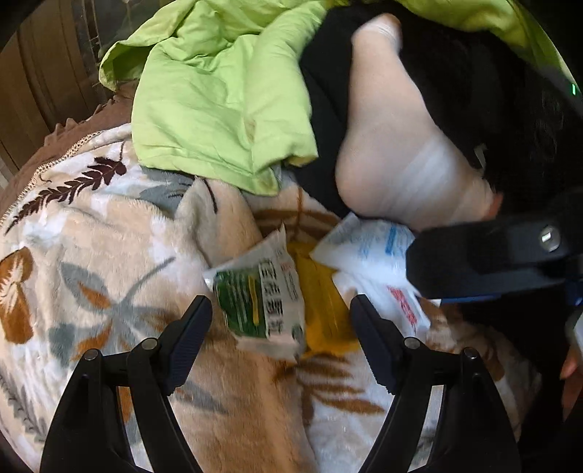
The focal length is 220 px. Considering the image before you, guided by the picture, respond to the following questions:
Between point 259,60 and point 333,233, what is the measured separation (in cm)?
14.7

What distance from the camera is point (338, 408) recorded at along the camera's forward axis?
109 millimetres

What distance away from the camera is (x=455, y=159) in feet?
0.41

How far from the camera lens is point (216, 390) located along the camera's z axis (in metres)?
0.11

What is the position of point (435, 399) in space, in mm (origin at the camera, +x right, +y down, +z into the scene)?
(117, 122, 106)

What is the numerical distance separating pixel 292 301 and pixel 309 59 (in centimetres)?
19.3

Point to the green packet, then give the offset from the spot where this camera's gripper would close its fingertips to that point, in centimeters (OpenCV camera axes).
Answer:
(259, 302), offset (-1.1, -0.2, -1.9)

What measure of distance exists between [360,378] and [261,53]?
25.0cm

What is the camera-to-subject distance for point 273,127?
0.12 m

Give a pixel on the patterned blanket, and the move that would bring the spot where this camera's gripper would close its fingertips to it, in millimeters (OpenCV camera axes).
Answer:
[91,255], offset (-153, -22, 3)

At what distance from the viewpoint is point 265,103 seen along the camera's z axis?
12.9 centimetres

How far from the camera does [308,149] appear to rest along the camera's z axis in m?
0.13

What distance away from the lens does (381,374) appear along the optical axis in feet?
0.23

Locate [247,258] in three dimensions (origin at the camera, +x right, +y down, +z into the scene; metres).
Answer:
(-0.020, 0.011, 0.132)

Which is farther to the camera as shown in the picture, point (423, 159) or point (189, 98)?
point (189, 98)

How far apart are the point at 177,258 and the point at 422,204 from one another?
0.18m

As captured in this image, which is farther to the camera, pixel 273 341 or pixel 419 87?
pixel 419 87

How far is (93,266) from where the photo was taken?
130 millimetres

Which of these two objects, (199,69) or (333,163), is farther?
(199,69)
